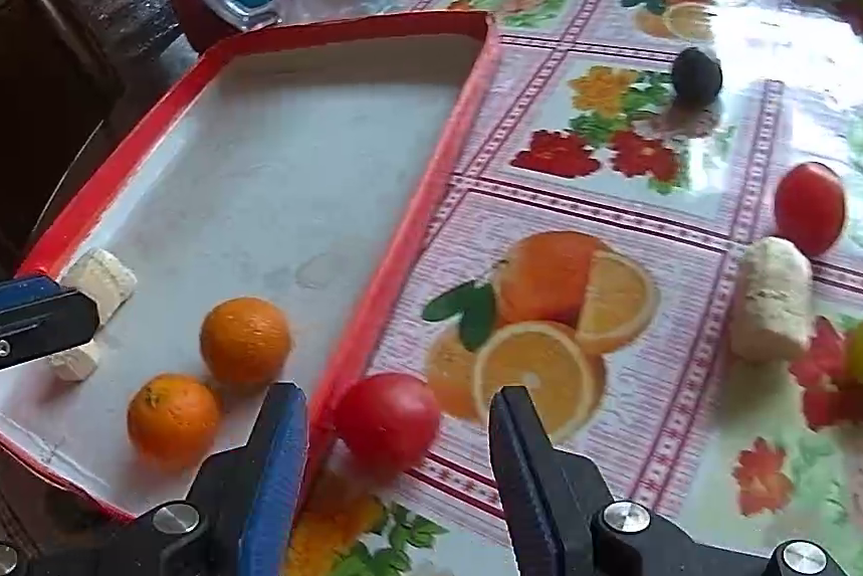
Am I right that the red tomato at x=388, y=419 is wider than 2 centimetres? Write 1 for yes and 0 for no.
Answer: 1
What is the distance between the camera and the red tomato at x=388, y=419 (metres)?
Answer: I'd say 0.181 metres.
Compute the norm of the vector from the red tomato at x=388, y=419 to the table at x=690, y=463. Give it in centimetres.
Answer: Just about 9.4 centimetres.
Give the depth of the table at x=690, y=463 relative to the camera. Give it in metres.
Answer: I'd estimate 0.163 metres.
